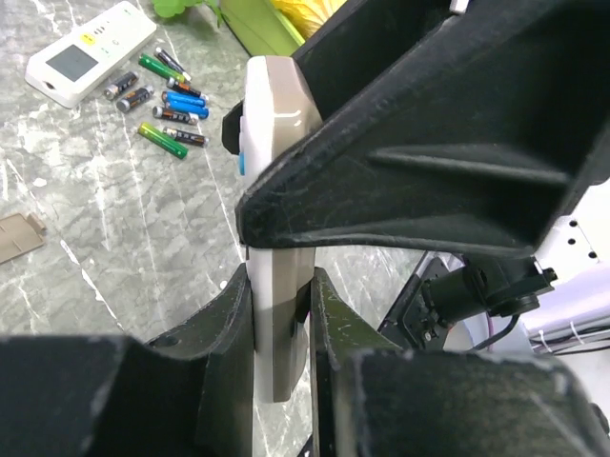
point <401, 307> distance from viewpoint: 45 cm
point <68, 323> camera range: 21 cm
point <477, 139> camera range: 9 cm
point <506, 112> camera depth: 8 cm
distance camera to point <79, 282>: 23 cm
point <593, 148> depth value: 8 cm
